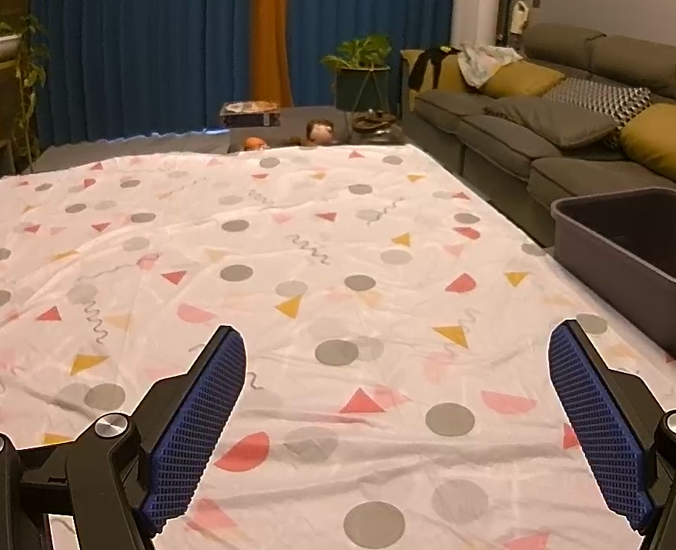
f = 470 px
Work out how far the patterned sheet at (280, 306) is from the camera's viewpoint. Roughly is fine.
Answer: About 16 in
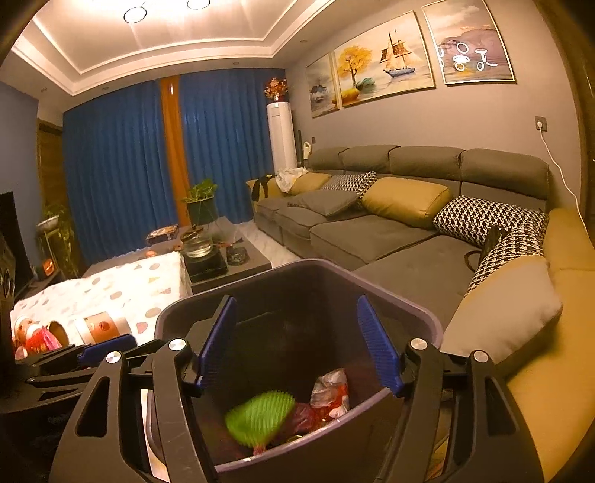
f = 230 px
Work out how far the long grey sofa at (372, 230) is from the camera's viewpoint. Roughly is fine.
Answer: About 51 in
